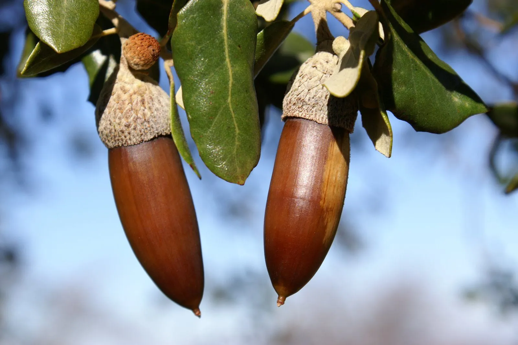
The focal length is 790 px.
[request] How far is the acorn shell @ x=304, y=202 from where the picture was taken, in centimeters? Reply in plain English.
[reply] The distance between the lens and the acorn shell @ x=304, y=202 is 12.8 centimeters.
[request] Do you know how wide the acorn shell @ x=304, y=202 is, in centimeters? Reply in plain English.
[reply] A grasp on the acorn shell @ x=304, y=202 requires a jaw opening of about 1.2 centimeters.
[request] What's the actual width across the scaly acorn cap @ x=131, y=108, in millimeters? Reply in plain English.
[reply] The real width of the scaly acorn cap @ x=131, y=108 is roughly 13 millimeters.
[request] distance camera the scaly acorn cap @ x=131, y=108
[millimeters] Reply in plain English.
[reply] Looking through the camera, the scaly acorn cap @ x=131, y=108 is about 138 millimeters away.
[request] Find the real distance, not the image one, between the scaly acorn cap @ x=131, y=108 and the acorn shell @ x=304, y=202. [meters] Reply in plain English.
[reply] The 3D distance between the scaly acorn cap @ x=131, y=108 and the acorn shell @ x=304, y=202 comes to 0.035 meters.
